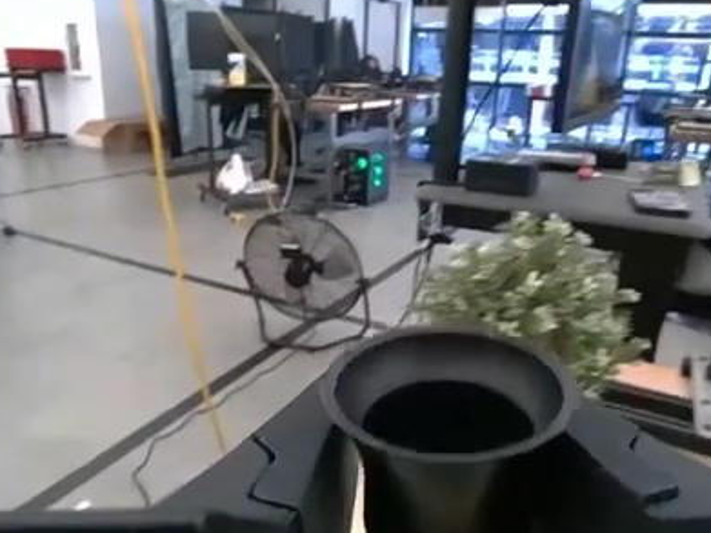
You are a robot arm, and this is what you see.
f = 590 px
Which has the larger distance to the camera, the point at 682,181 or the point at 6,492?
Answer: the point at 6,492
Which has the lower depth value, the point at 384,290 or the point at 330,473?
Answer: the point at 330,473
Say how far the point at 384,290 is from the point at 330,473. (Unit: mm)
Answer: about 3086 millimetres
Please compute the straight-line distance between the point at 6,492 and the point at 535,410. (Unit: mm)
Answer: about 1985 millimetres
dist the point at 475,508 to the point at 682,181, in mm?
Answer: about 1204 millimetres
